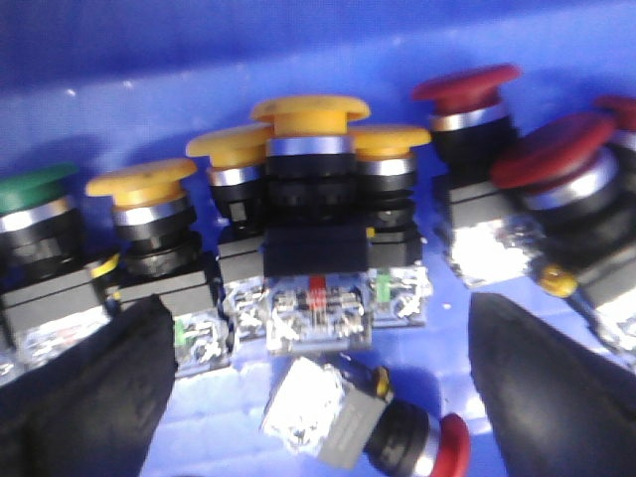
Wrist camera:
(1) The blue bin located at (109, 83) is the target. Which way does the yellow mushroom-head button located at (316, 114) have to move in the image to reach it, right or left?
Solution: left
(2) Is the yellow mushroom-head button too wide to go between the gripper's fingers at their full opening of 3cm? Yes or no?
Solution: no
